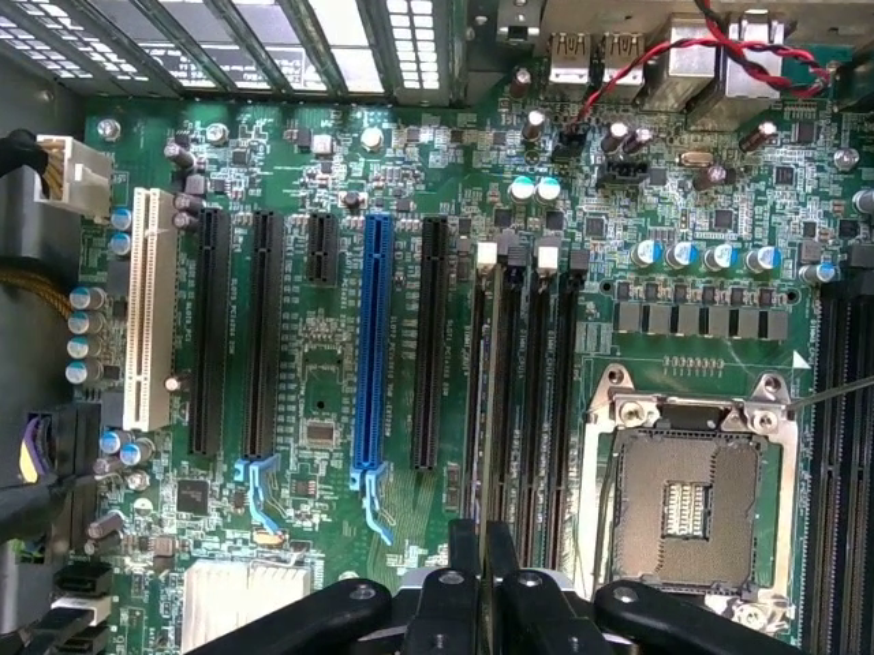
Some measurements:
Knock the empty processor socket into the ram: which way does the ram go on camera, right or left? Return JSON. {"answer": "left"}
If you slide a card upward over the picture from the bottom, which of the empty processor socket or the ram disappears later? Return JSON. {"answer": "the ram"}
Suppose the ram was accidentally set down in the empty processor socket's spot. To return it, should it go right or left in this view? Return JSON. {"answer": "left"}
